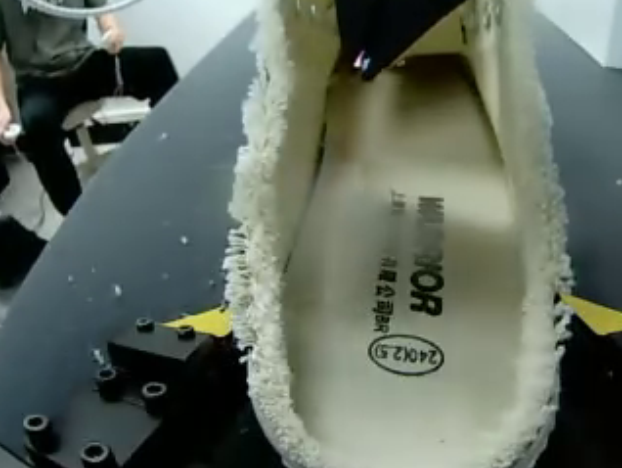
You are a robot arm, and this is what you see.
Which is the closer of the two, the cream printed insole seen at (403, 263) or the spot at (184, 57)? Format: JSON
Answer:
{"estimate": "cream printed insole seen at (403, 263)"}
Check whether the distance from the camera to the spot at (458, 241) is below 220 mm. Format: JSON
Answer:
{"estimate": true}
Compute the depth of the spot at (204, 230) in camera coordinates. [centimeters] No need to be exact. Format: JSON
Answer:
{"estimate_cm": 18}
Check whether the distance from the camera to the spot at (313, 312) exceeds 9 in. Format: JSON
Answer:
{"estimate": false}
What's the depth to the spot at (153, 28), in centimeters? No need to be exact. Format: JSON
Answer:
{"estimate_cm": 152}
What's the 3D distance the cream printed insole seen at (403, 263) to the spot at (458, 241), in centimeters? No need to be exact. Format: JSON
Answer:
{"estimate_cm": 2}
